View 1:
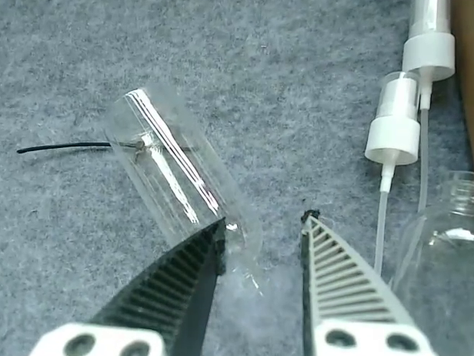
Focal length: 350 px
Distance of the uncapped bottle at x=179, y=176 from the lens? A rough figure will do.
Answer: Roughly 190 millimeters
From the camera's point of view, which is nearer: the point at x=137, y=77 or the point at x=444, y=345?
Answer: The point at x=444, y=345
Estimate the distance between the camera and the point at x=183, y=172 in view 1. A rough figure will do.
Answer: Roughly 190 millimeters
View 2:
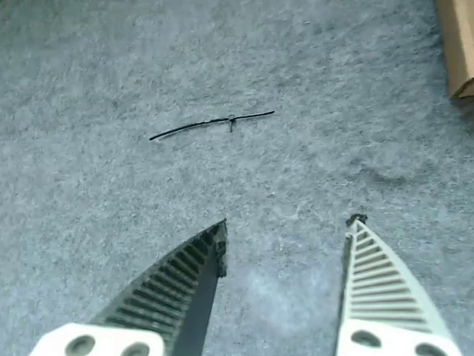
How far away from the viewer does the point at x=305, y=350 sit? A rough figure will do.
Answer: Roughly 252 millimeters
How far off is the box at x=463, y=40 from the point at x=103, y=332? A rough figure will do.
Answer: Roughly 215 millimeters
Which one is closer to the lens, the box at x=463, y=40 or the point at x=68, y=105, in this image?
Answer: The box at x=463, y=40
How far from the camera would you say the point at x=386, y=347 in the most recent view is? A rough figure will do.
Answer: Roughly 71 millimeters
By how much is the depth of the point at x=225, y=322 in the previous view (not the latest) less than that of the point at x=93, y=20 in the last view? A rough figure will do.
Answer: 149 millimeters
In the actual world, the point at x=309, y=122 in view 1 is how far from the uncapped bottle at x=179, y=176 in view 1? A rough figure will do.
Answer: Roughly 75 millimeters
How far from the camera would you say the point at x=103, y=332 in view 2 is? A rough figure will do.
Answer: Roughly 77 millimeters
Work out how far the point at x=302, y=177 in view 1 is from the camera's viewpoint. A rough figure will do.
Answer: Roughly 179 millimeters
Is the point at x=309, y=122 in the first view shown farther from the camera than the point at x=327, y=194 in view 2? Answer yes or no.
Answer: No
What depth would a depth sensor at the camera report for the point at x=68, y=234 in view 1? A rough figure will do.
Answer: Roughly 197 millimeters
